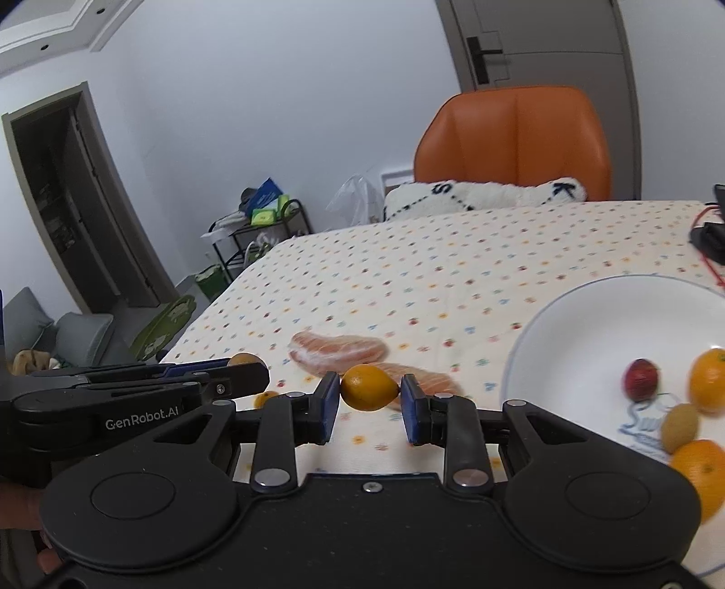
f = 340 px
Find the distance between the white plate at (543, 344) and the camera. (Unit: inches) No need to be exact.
The camera is 7 inches from the white plate at (543, 344).

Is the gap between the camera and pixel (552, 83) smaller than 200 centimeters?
Yep.

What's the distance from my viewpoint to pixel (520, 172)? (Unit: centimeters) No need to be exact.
Roughly 68 centimeters from the viewpoint.

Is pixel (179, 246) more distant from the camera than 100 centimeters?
Yep.

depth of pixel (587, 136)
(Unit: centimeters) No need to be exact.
I'd say 49 centimeters.

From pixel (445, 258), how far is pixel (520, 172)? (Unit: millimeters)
That's roughly 477 millimeters.

